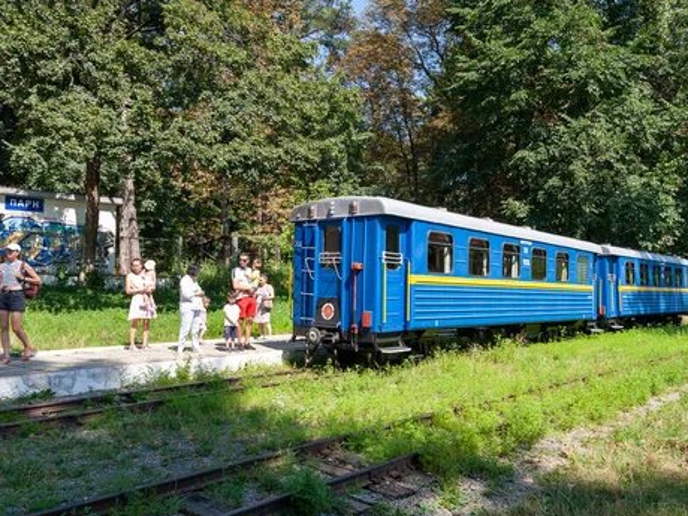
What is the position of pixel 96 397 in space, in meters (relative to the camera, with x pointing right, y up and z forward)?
(-3.19, -1.80, 8.56)

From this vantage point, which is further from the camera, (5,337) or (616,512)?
(5,337)

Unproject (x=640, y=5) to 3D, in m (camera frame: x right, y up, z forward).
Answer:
(11.18, 9.51, 24.36)

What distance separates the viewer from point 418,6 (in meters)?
32.8

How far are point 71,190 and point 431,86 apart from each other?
18.1 m

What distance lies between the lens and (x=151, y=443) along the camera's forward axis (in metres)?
6.83

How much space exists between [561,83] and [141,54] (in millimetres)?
13645

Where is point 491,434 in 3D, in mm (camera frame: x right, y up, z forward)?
(1602, -1919, 7062)

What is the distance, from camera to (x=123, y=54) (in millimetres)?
17588

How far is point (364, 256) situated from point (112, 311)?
28.4ft

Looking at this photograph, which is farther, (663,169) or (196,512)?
(663,169)

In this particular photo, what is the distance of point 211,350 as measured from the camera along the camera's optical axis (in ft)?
41.6

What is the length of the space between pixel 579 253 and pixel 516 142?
8.72 m

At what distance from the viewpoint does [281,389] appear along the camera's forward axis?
9.30 m

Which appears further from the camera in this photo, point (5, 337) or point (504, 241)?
point (504, 241)

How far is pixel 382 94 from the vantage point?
3400 cm

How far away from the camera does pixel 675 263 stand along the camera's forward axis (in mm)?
23713

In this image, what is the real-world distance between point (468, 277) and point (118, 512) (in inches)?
334

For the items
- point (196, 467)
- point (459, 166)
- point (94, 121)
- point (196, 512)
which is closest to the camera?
point (196, 512)

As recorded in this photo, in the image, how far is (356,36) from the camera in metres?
34.1

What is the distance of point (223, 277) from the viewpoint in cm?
2413

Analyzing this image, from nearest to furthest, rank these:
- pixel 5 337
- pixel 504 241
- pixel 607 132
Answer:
pixel 5 337
pixel 504 241
pixel 607 132

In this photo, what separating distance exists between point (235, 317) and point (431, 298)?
3.88 meters
